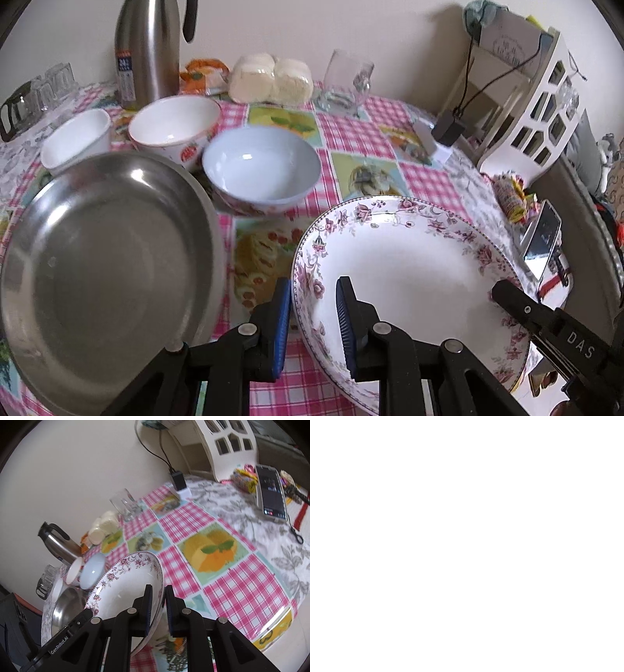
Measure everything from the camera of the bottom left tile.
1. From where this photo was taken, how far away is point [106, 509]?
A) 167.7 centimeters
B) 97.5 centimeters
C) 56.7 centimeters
C
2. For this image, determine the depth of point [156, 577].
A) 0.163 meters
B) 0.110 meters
A
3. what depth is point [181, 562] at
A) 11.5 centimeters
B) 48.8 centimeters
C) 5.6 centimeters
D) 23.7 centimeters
D
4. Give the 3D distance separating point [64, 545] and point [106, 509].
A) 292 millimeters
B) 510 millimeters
A
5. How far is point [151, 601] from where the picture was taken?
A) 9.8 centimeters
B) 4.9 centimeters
A
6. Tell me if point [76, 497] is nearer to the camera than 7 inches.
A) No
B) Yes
A
